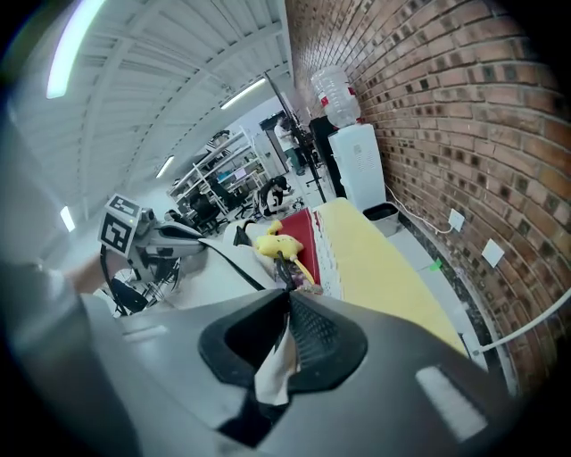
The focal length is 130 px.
1. how far away is the surface at (325, 181) from the camera in this shot
Answer in a sentence.
Its depth is about 2.45 m.
2. The surface at (173, 234) is how far from the camera? Answer in a sentence.
It's about 0.22 m away.
3. Would you say the surface at (208, 272) sits under 0.4 m away from the camera?
Yes
4. What's the camera depth reading for the surface at (193, 177)? Tell me briefly.
Looks like 3.99 m.
5. What's the camera's distance to the surface at (365, 205)? Answer in a sentence.
The depth is 1.00 m.
6. In three-dimensional space, how far apart are the surface at (365, 205) and the surface at (325, 181)? Answer in a sentence.
I'd say 1.60 m.
